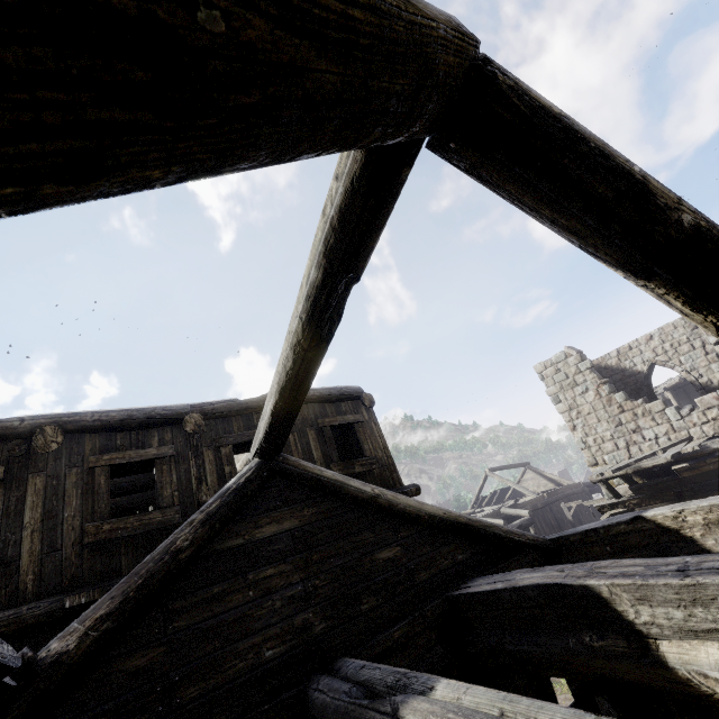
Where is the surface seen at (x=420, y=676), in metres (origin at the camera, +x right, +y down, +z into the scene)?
(0.46, 2.39, 2.71)

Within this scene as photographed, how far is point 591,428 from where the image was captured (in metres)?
15.1

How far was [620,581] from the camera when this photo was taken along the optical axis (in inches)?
121

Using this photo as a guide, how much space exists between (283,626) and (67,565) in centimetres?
378

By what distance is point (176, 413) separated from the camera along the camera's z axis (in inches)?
288

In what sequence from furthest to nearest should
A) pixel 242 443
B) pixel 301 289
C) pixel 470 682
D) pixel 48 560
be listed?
pixel 242 443
pixel 48 560
pixel 470 682
pixel 301 289

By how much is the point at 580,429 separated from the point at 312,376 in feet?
51.4

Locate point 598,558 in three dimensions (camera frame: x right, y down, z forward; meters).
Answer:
(3.65, 3.05, 5.50)

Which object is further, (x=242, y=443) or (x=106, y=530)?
(x=242, y=443)

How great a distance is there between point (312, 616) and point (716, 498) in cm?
519

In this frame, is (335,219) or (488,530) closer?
(335,219)

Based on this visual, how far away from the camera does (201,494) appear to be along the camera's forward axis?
6750 millimetres

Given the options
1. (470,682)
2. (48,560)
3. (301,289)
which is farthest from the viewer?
(48,560)

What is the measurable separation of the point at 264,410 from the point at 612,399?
15.3 metres

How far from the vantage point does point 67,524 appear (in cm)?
567

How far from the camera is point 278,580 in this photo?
14.2 ft

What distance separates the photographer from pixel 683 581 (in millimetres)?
2707

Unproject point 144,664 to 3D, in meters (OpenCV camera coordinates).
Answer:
(-2.06, 2.92, 3.44)

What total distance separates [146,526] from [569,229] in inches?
283

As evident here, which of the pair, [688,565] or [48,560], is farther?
[48,560]

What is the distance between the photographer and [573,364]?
15.7m

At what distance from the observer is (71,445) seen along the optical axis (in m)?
6.25

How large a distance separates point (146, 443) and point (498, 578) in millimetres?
6352
